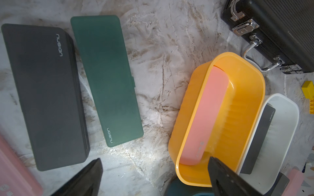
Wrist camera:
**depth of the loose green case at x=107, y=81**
17.9 cm from the camera.

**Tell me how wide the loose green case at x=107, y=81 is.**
My estimate is 6.7 cm.

